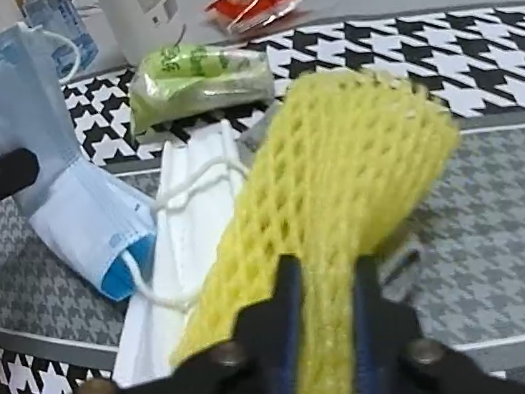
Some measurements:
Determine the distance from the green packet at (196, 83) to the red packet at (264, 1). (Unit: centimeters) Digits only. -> 10.8
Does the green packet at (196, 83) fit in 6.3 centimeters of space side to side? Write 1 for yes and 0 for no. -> 1
